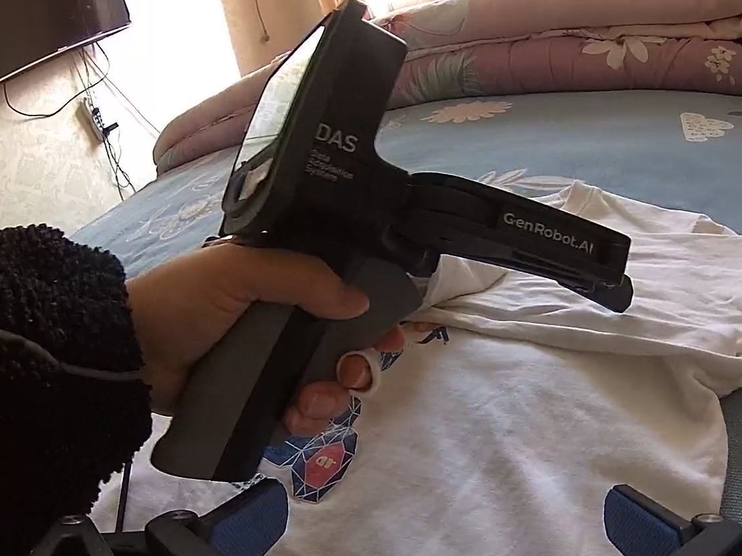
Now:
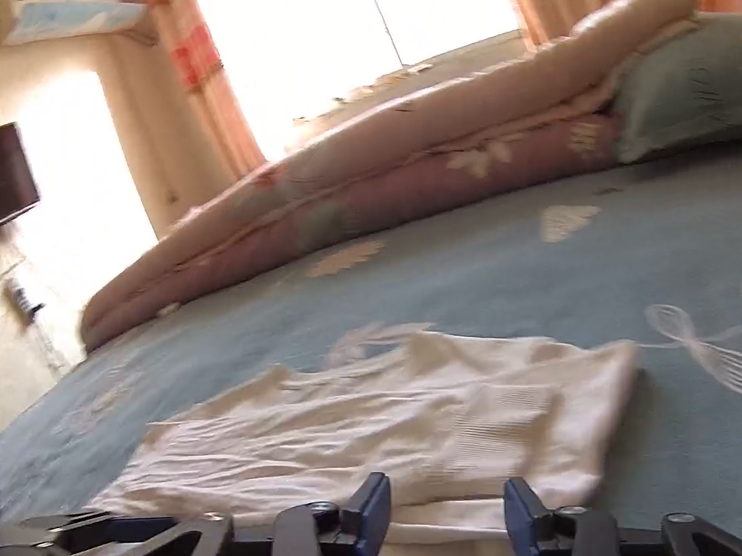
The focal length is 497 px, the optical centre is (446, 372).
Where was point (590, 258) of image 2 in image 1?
[732, 165]
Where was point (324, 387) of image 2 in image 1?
hidden
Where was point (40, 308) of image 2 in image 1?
[113, 128]
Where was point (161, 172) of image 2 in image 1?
[256, 11]
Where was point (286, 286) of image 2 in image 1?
[403, 127]
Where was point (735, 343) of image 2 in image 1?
out of view
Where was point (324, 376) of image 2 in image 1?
hidden
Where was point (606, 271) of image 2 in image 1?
out of view
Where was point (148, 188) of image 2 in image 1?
[241, 25]
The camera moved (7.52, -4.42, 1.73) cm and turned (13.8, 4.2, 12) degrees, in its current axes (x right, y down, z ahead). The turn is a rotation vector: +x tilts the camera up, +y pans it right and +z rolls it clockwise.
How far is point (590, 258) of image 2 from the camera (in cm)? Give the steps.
In image 1: (732, 165)
Lens distortion: too large to triangulate
Estimated depth ~ 43.4 cm
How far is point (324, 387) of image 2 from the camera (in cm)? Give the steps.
In image 1: hidden, so can't triangulate
Estimated depth ~ 40.3 cm
